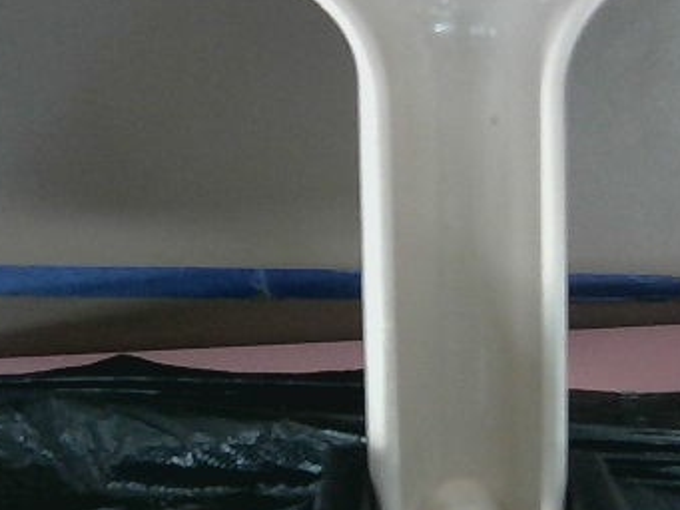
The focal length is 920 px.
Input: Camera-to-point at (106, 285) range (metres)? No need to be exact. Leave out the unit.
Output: 0.26
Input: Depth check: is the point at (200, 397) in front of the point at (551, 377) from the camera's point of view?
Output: no
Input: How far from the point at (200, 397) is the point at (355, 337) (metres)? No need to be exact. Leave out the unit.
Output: 0.07
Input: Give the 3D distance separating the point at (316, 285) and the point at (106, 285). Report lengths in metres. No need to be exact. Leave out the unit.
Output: 0.06
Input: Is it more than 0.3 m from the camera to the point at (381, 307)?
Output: no
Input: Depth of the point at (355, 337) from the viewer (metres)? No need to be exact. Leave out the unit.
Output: 0.27
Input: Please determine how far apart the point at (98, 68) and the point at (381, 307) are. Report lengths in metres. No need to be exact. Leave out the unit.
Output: 0.13
